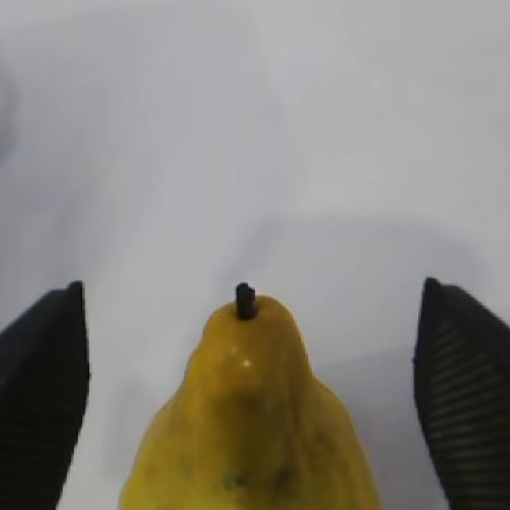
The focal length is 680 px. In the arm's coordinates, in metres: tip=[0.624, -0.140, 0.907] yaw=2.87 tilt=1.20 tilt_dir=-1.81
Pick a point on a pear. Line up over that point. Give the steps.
Pear: at (252, 450)
Going straight down, the gripper lands at: (260, 419)
Gap right in the picture ≈ -0.002 m
Gap up in the picture ≈ -0.003 m
Picture right, in the arm's axes = (cos(yaw), sin(yaw)) = (cos(2.87), sin(2.87)) = (-0.963, 0.268)
Picture up, in the arm's axes = (-sin(yaw), cos(yaw)) = (-0.268, -0.963)
Move = gap right × picture right + gap up × picture up = -0.002 × (-0.963, 0.268) + (-0.003) × (-0.268, -0.963) = (0.003, 0.002) m
New position = tip + move = (0.624, -0.140) + (0.003, 0.002) = (0.627, -0.138) m
Length of the move = √(0.003² + 0.002²) = 0.004 m
Lined up before the move (within 0.02 m)? 0.004 < 0.02, so yes
